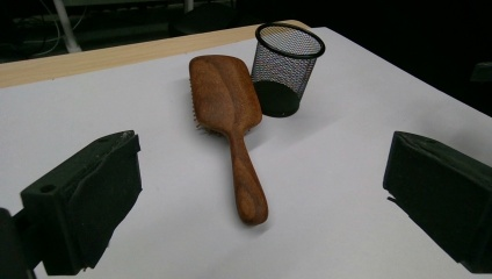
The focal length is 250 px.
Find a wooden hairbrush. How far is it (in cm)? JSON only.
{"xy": [226, 104], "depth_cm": 29.7}
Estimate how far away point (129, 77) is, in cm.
36.9
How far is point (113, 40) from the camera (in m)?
1.657
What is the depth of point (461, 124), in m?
0.424
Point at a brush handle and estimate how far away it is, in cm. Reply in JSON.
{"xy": [252, 206], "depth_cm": 23.4}
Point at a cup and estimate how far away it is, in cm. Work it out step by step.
Location: (272, 73)
Opposite edges: (282, 116), (291, 25)
Size in pixels = sqrt((291 - 282)^2 + (116 - 25)^2) = 91 px
Actual size ≈ 12.6 cm
Distance = focal length * actual size / size in pixels = 250 * 12.6 / 91 = 34.6 cm
